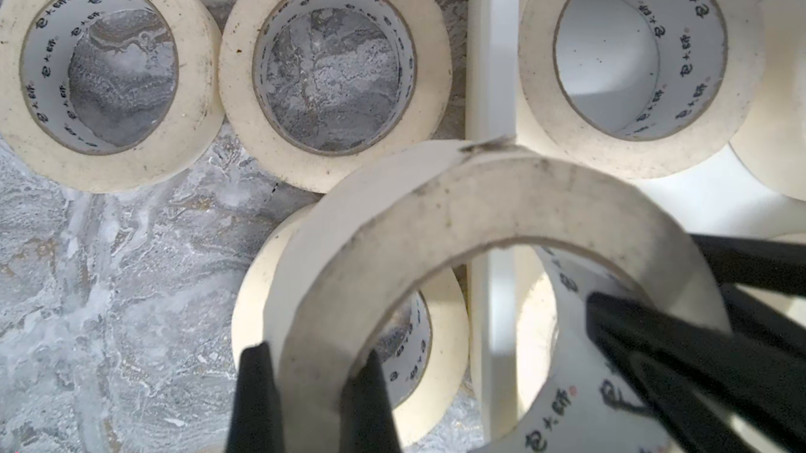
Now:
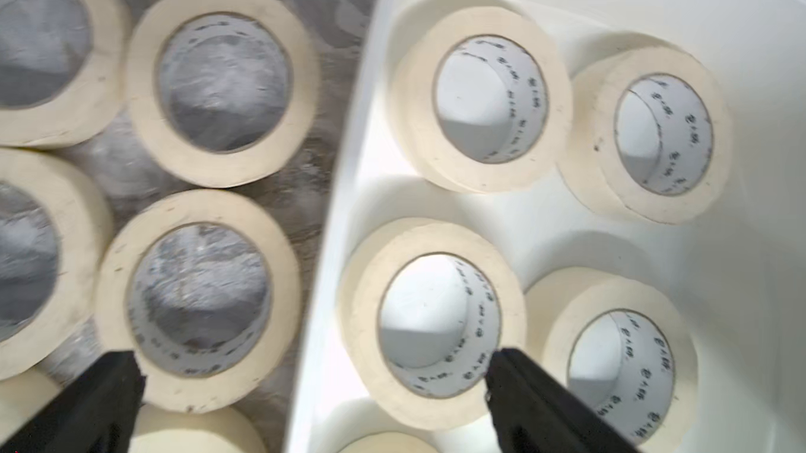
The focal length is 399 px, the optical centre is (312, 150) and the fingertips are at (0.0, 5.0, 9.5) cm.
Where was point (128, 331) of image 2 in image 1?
[262, 115]
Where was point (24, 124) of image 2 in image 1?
out of view
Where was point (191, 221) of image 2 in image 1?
out of view
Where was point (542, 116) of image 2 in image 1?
out of view
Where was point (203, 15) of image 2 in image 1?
out of view
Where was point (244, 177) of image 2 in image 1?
out of view
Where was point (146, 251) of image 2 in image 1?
[263, 28]
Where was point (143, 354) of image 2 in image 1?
[282, 138]
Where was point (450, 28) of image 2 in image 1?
out of view
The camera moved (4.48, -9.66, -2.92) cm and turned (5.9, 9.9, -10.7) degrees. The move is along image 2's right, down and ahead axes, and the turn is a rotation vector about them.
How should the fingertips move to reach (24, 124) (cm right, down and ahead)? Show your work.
In image 1: out of view, so can't triangulate
Depth: about 21.8 cm
Right of the camera = (x - centre x) * depth / focal length = (24 - 312) * 21.8 / 399 = -15.7 cm
Down from the camera = (y - centre y) * depth / focal length = (124 - 150) * 21.8 / 399 = -1.4 cm
Offset = (right, down, depth) - fingertips = (-15.7, -1.4, 21.8) - (0.0, 5.0, 9.5) = (-15.7, -6.4, 12.3) cm
Would the fingertips close on that exact spot? no
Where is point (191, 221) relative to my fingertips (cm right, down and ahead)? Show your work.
In image 1: out of view, so can't triangulate
Depth: about 22.8 cm
Right of the camera: about -6.9 cm
Down from the camera: about 3.8 cm
Offset = (right, down, depth) - fingertips = (-6.9, 3.8, 22.8) - (0.0, 5.0, 9.5) = (-6.9, -1.2, 13.3) cm
Would the fingertips close on that exact spot? no
